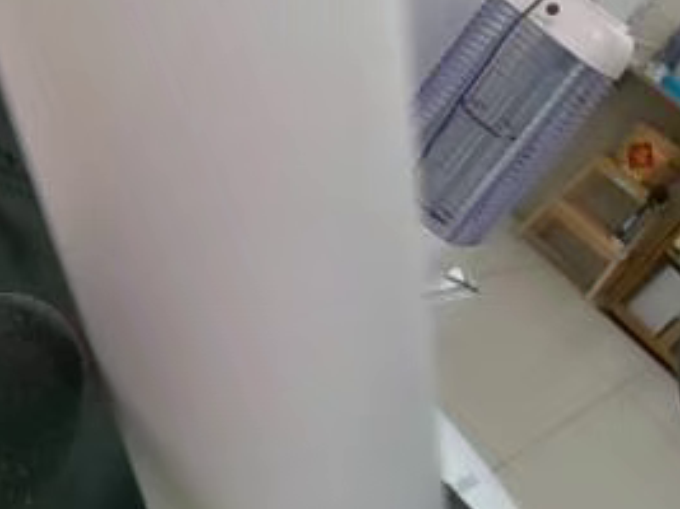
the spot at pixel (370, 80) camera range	8.2 cm
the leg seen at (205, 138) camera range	7.9 cm
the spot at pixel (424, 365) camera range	9.9 cm
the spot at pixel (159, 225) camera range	8.3 cm
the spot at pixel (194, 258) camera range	8.4 cm
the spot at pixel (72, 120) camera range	8.0 cm
